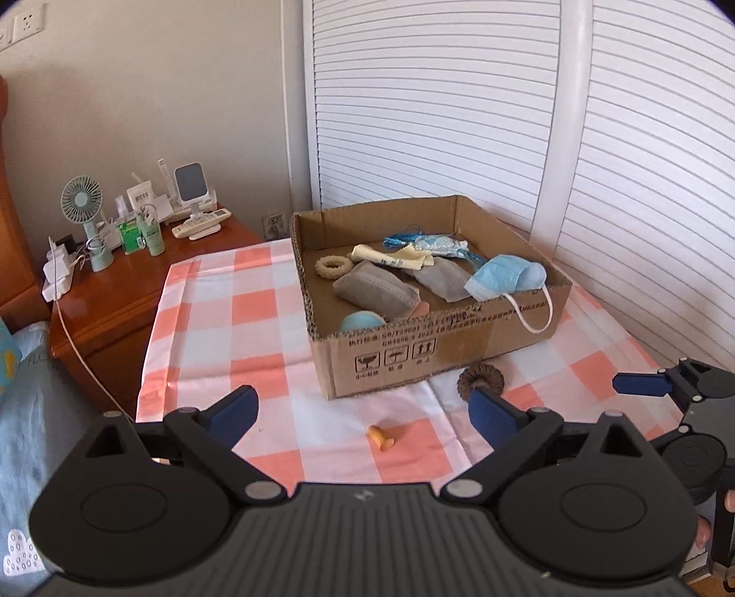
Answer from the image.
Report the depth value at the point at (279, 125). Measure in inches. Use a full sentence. The point at (279, 125) lies at roughly 36 inches from the camera.
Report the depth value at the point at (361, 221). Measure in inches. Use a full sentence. The point at (361, 221) lies at roughly 18 inches from the camera.
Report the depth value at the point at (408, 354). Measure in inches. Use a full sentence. The point at (408, 354) lies at roughly 11 inches from the camera.
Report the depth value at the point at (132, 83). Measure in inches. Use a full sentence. The point at (132, 83) lies at roughly 23 inches from the camera.
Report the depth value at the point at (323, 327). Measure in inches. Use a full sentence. The point at (323, 327) lies at roughly 13 inches from the camera.
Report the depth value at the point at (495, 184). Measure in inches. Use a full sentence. The point at (495, 184) lies at roughly 23 inches from the camera.
